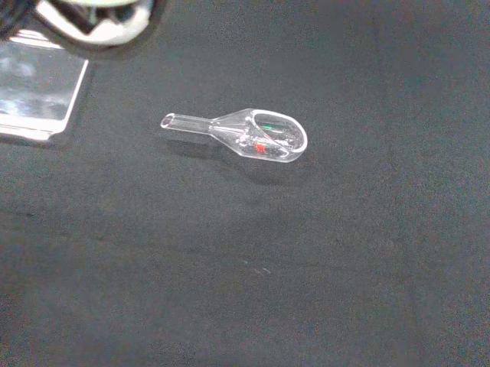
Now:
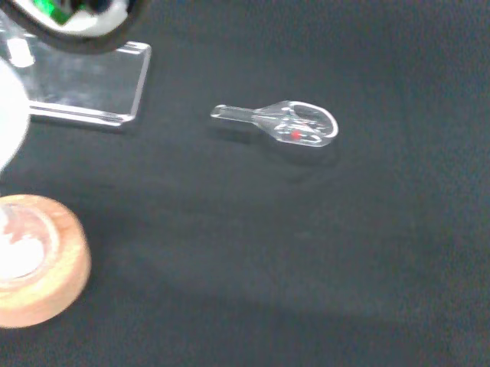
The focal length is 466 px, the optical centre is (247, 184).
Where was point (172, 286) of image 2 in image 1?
[94, 339]
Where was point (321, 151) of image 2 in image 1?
[289, 167]
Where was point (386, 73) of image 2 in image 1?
[367, 75]
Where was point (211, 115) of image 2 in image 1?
[161, 125]
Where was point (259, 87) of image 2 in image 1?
[220, 91]
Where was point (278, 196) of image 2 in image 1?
[233, 221]
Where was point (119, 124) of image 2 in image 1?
[46, 137]
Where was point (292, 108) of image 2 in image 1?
[256, 117]
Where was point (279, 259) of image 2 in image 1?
[229, 301]
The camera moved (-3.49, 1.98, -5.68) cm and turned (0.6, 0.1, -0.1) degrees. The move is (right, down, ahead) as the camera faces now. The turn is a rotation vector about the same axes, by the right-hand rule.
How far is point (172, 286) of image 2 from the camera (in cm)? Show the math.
In image 1: (94, 339)
Lens distortion: small
Corrected for the turn = (94, 339) rotated by (-0.6, -0.1, 0.1) degrees = (92, 344)
Disparity in x = 92 − 172 = -80 px
Pixels from centre = 92 − 247 = -155 px
Depth = (focal length × move right − pixels from centre × move ahead) / disparity = (466 × (-3.49) − (-155) × (-5.68)) / (-80) = (-1626.34 − 880.4) / (-80) = -2506.74 / (-80) = 31.3 cm
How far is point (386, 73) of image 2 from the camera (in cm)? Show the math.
In image 1: (367, 75)
Lens distortion: small
Corrected for the turn = (367, 75) rotated by (-0.6, -0.1, 0.1) degrees = (366, 80)
Disparity in x = 366 − 386 = -20 px
Pixels from centre = 366 − 247 = 119 px
Depth = (focal length × move right − pixels from centre × move ahead) / disparity = (466 × (-3.49) − 119 × (-5.68)) / (-20) = (-1626.34 − (-675.92)) / (-20) = -950.42 / (-20) = 47.5 cm
